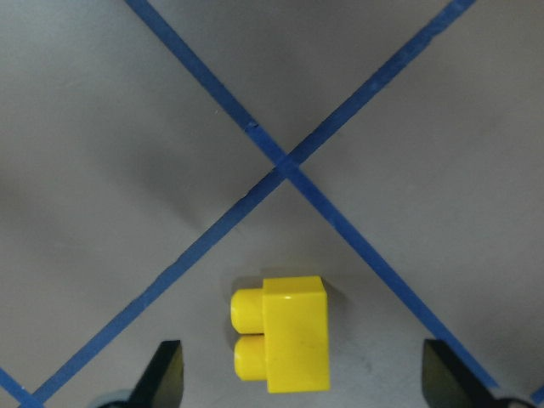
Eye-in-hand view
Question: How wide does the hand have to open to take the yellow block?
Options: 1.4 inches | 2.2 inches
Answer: 2.2 inches

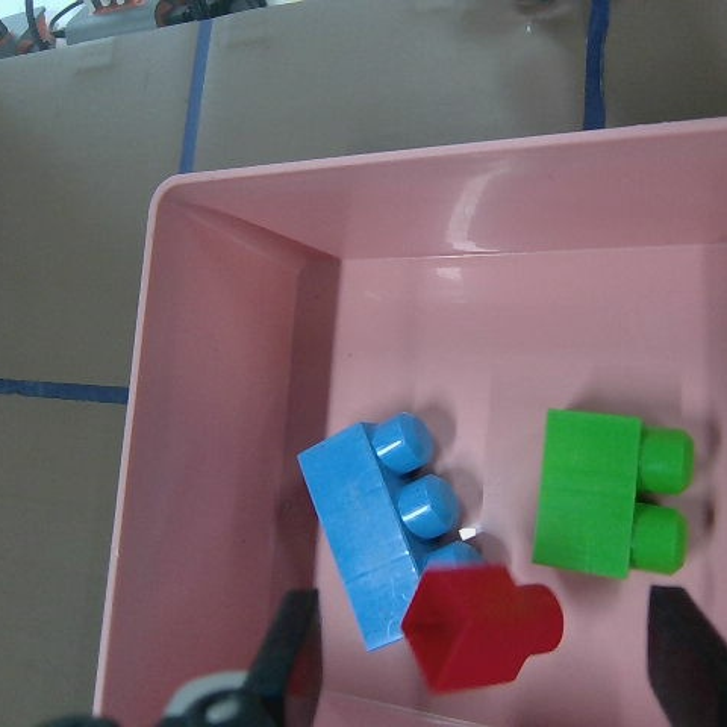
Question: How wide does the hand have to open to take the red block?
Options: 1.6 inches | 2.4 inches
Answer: 1.6 inches

